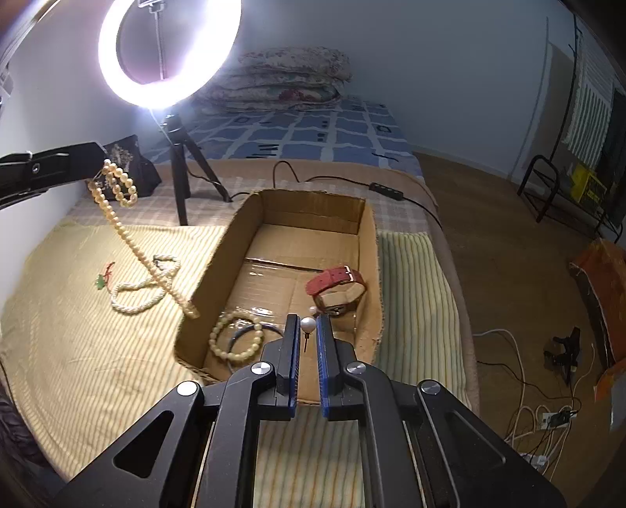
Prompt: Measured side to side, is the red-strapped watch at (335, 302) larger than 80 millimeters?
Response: no

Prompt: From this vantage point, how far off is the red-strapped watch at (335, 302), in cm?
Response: 27.1 centimeters

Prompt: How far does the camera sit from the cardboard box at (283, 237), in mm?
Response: 352 millimeters

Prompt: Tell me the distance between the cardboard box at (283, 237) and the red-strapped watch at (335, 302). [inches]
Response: 5.2 inches

